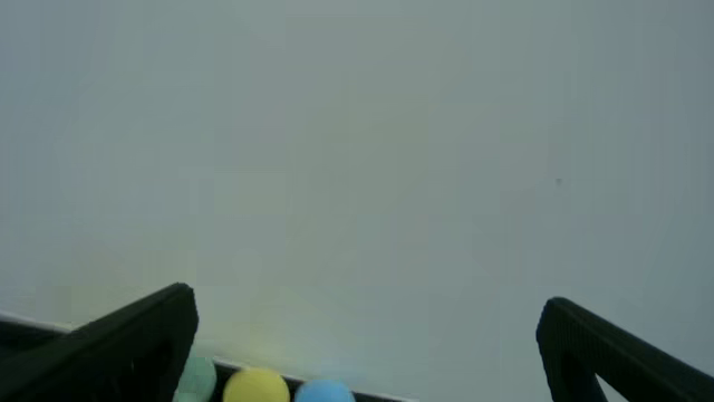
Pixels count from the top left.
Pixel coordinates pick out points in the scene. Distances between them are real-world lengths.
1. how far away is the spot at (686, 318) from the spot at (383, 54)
52.7 centimetres
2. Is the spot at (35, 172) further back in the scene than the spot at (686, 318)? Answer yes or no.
no
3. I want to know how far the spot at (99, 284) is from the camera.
44.7 centimetres
